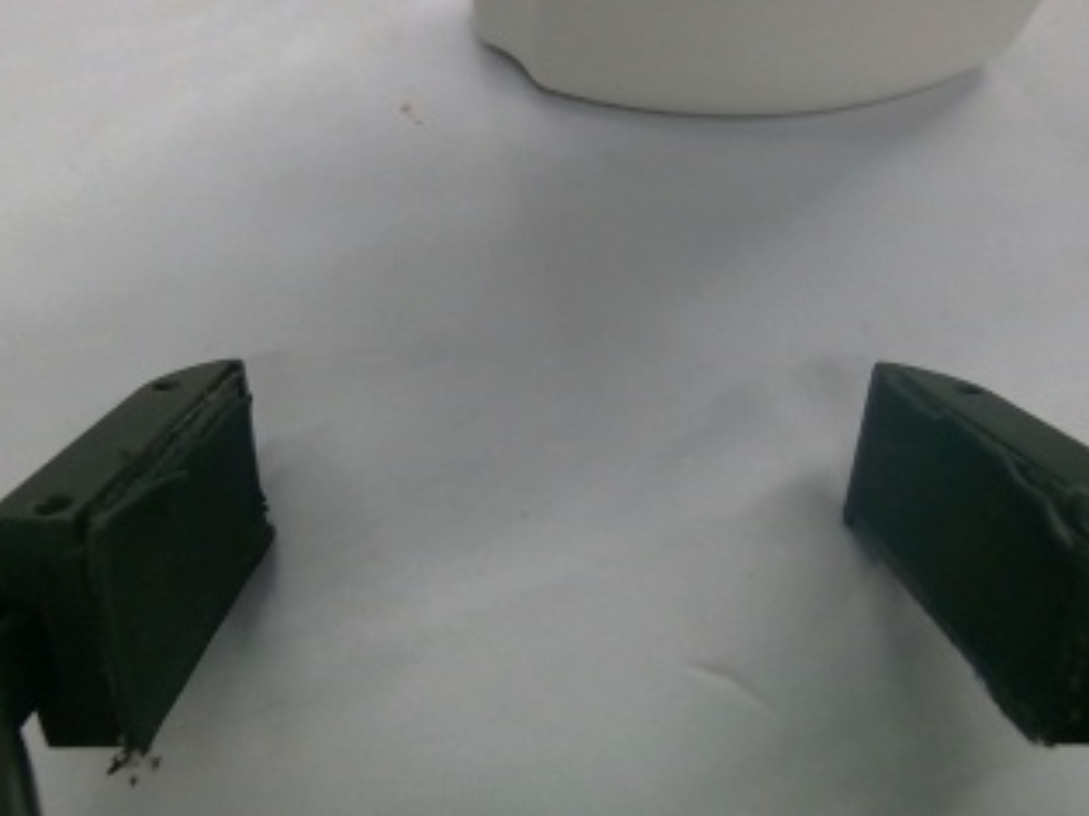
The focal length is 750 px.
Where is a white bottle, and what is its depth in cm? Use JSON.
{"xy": [741, 43], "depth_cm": 13.0}
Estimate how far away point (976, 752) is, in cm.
9.2
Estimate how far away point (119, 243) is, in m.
0.12
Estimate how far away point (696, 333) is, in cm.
11.6
